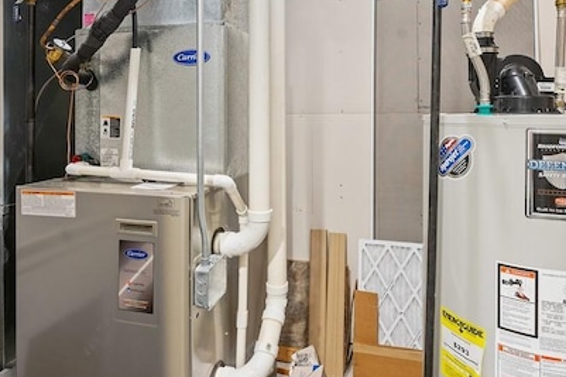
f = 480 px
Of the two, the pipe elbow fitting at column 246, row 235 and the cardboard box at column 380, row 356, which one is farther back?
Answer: The farther one is the cardboard box.
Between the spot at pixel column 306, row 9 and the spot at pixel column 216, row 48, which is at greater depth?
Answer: The spot at pixel column 306, row 9, it's more distant.
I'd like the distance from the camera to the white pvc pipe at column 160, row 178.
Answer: 4.2 ft from the camera.
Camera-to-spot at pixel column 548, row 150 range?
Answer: Around 3.1 ft.
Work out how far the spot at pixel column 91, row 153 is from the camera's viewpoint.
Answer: Around 4.7 ft.
